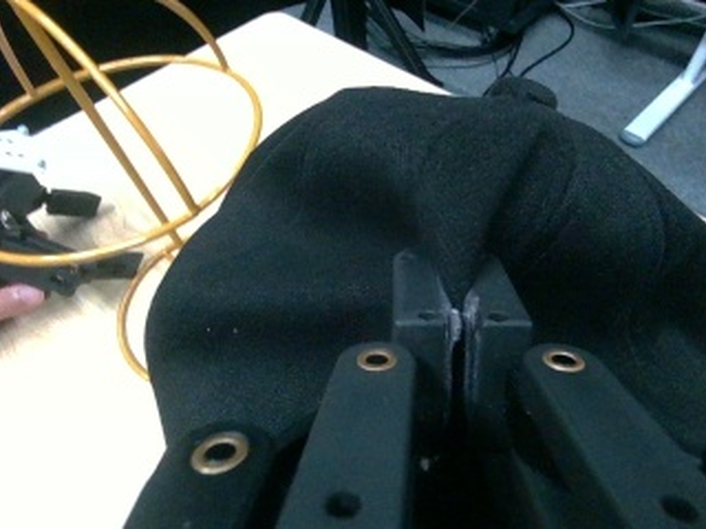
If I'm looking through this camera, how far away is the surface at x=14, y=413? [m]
0.376 m
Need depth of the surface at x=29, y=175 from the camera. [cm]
35.6 cm
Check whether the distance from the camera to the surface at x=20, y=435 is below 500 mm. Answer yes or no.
Yes
